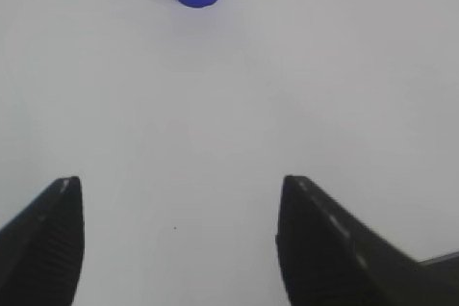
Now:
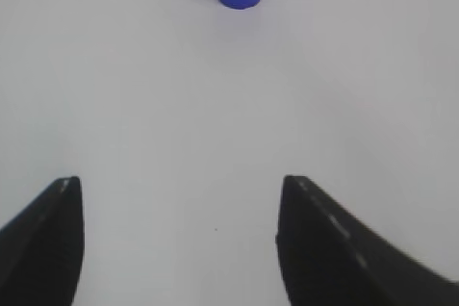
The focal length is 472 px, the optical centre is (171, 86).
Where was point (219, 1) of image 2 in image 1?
[178, 0]
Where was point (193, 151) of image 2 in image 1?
[157, 151]
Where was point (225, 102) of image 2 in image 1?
[188, 101]
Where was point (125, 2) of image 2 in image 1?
[84, 3]
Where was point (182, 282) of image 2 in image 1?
[149, 283]
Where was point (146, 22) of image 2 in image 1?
[106, 23]
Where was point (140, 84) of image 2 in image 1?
[101, 85]
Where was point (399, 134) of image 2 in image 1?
[356, 125]
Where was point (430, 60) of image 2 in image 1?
[383, 53]
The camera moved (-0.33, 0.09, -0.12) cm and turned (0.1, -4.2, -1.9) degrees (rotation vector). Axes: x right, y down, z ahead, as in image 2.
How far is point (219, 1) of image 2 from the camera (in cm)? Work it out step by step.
Same point in image 1: (178, 0)
Lens distortion: small
Without the rotation = (178, 0) rotated by (-0.1, 4.2, 1.9) degrees = (216, 1)
Shift in x = 216 − 219 = -3 px, too small to triangulate
Depth by eye ≈ 53.2 cm
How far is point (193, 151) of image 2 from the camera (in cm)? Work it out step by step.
Same point in image 1: (157, 151)
Lens distortion: small
Without the rotation = (157, 151) rotated by (-0.1, 4.2, 1.9) degrees = (189, 152)
Shift in x = 189 − 193 = -4 px, too small to triangulate
Depth by eye ≈ 41.0 cm
